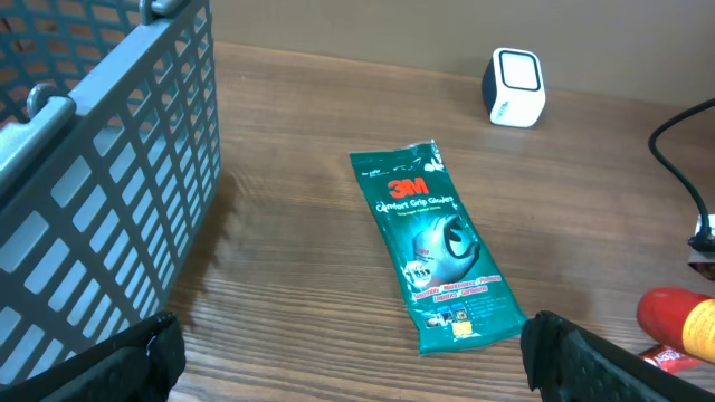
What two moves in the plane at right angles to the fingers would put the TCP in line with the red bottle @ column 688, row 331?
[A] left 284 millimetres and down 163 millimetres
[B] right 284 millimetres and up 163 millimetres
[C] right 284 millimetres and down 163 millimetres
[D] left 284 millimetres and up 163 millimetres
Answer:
C
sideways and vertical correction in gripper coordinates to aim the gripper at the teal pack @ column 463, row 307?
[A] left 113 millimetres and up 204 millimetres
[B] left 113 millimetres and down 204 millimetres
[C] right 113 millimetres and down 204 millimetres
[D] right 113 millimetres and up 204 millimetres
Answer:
C
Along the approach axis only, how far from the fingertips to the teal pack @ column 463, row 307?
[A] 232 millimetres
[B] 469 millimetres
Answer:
A
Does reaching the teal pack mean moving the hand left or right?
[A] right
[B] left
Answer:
A
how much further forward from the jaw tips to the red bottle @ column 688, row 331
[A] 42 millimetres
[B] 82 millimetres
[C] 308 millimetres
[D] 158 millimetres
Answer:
D
